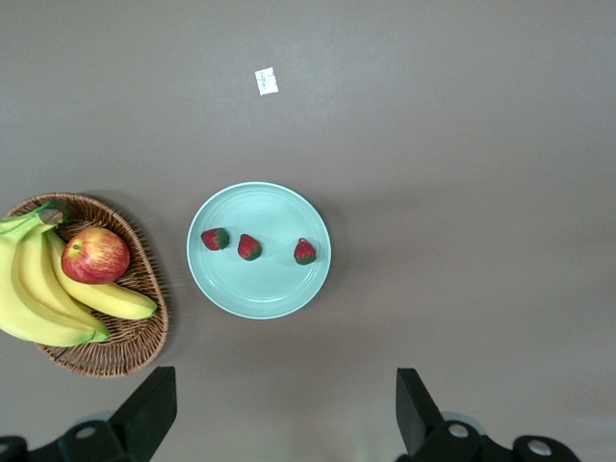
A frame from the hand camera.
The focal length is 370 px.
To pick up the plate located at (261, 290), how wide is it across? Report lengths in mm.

198

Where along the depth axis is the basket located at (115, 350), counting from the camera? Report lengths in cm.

56.2

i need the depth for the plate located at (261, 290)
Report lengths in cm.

54.9

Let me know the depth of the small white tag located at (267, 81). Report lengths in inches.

18.8

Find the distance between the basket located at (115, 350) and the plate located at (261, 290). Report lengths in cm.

24.3

